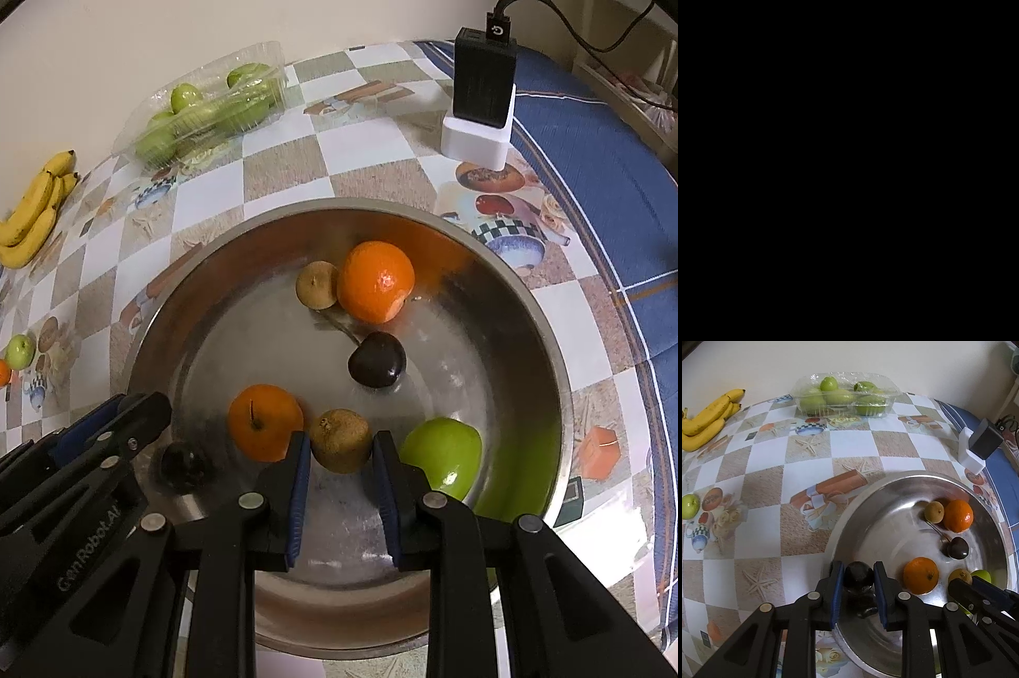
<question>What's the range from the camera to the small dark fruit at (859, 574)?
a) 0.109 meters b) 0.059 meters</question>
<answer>a</answer>
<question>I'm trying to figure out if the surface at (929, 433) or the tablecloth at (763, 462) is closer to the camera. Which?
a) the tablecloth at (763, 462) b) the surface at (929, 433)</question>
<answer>a</answer>
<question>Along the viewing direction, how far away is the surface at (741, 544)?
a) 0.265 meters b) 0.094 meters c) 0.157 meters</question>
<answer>c</answer>
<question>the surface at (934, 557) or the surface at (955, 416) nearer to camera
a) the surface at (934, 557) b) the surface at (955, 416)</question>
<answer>a</answer>
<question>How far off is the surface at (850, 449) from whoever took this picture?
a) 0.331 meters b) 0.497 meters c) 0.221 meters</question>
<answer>c</answer>
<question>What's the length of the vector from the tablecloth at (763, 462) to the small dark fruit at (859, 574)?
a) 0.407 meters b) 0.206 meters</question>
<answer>b</answer>
